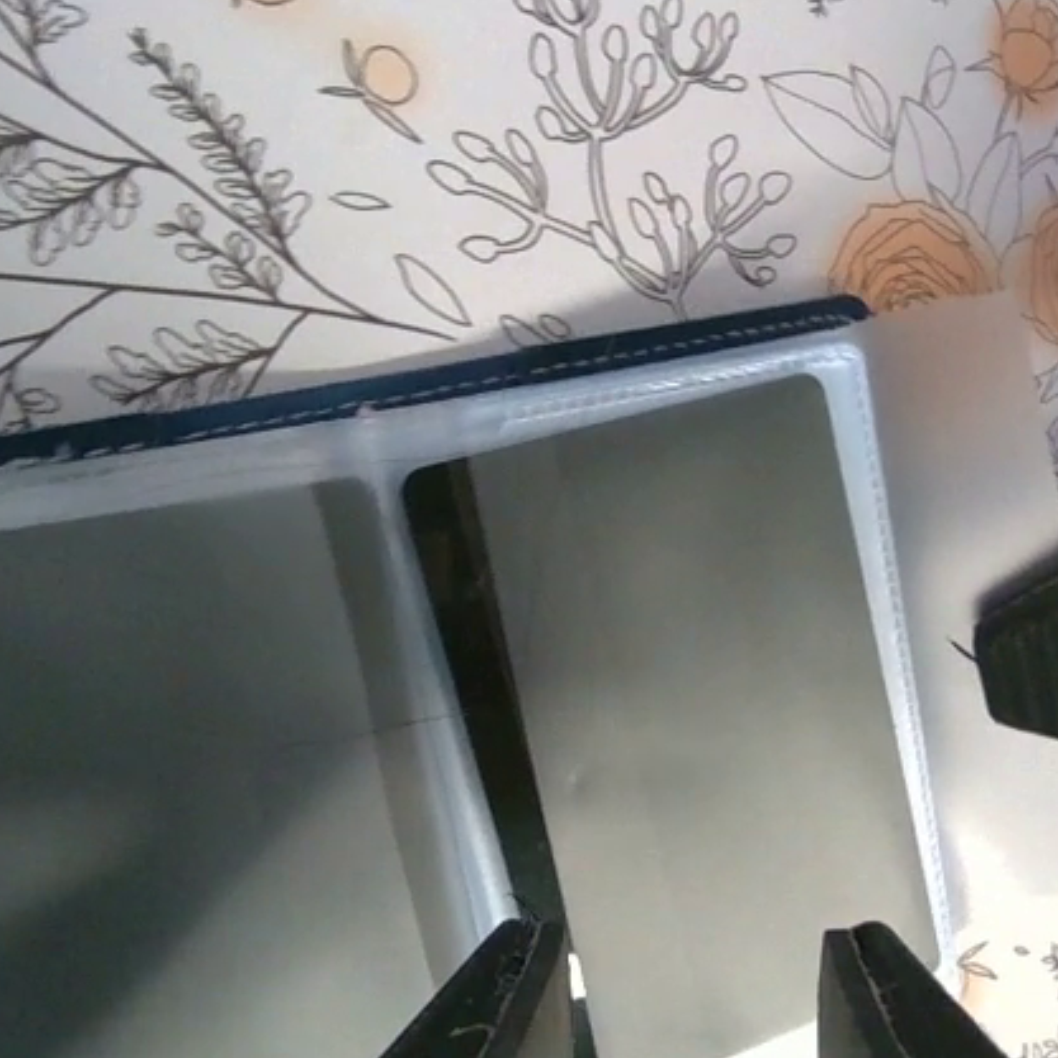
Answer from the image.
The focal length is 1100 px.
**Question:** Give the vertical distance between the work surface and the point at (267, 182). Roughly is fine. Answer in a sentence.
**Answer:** Its height is 0 inches.

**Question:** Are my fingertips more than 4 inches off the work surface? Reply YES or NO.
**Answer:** NO

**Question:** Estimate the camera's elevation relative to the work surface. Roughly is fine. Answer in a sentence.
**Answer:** It's 5 inches up.

